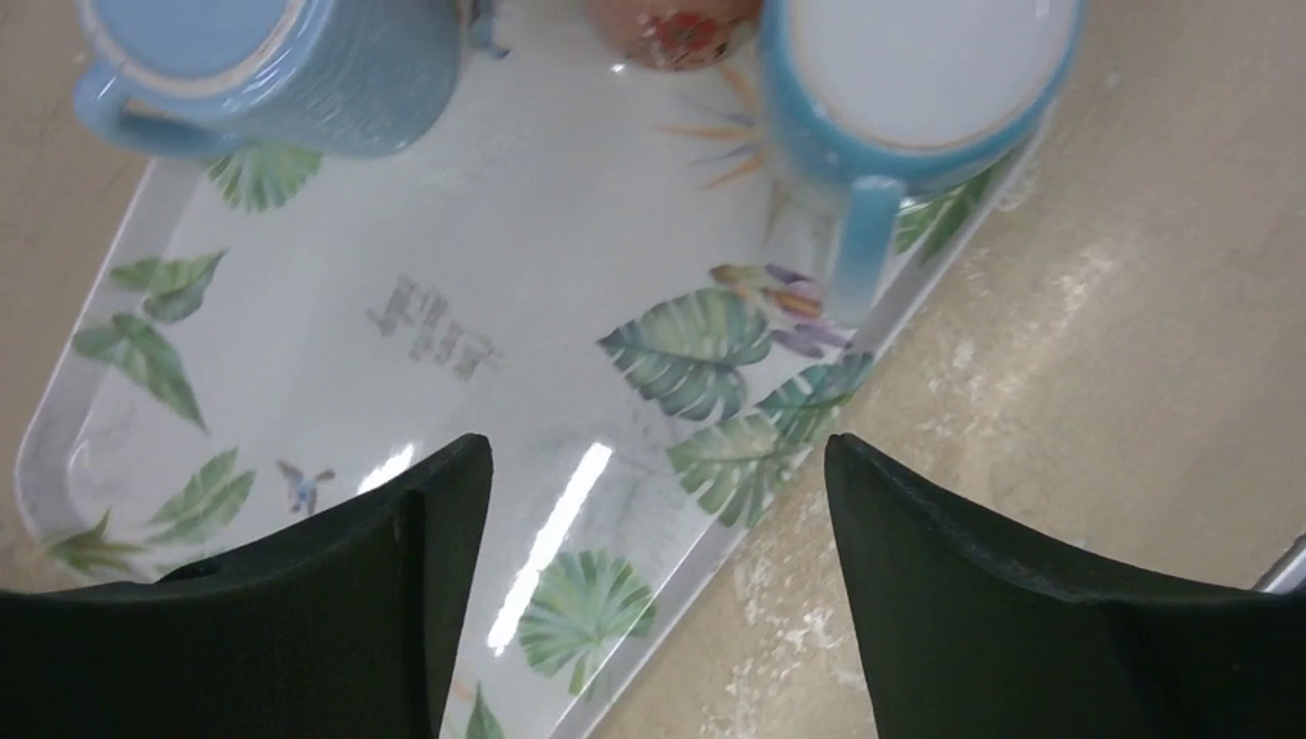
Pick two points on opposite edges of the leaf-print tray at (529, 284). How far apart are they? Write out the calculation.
Real span ≈ 31.7 cm
Opposite edges: (141, 188), (791, 472)
Span in pixels = √((791 - 141)² + (472 - 188)²) = 709 px
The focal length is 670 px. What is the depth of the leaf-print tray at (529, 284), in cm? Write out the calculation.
Distance from the camera = focal length × real span / span in pixels = 670 × 31.7 / 709 = 30.0 cm
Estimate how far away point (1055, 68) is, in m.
0.167
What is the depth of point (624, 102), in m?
0.270
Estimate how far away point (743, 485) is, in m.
0.283
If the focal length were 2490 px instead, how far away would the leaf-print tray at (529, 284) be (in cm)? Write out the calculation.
Distance from the camera = focal length × real span / span in pixels = 2490 × 31.7 / 709 = 111.3 cm
